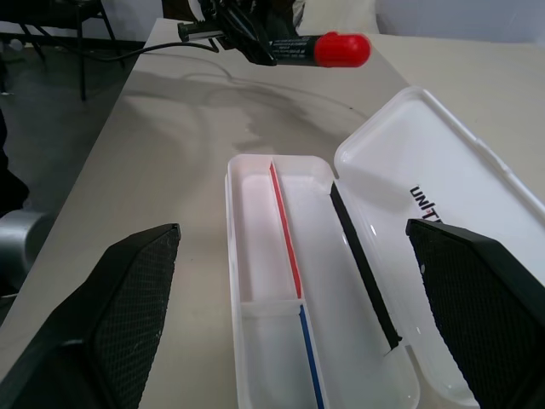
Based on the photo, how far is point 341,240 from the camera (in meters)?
0.236

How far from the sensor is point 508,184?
168 mm

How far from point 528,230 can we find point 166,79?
0.390m

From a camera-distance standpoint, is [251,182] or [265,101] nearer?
[251,182]

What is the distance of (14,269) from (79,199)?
12.6cm

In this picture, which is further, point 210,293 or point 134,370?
point 210,293

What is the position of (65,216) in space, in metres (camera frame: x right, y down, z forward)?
(-0.140, 0.008, 0.231)

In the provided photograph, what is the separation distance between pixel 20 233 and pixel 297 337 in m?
0.275

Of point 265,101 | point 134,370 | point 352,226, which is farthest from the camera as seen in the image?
point 265,101

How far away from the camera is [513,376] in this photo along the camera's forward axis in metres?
0.060

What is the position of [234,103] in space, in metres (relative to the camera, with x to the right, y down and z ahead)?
(-0.037, -0.114, 0.380)

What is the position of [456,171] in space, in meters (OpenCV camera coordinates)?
(0.109, -0.019, 0.192)

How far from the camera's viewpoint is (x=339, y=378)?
165 mm

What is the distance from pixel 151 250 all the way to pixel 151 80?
0.377 m

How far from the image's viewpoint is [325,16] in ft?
2.948

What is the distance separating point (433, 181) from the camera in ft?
0.665

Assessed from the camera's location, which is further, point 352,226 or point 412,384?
point 352,226

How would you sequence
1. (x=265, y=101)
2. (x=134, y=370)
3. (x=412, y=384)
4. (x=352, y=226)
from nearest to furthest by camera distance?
(x=134, y=370) < (x=412, y=384) < (x=352, y=226) < (x=265, y=101)

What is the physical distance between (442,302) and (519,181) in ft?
0.394

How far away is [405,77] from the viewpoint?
49.1 cm

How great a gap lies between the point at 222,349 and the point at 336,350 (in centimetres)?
6.0

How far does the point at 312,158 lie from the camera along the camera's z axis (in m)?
0.281

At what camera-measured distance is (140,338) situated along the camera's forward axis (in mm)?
71
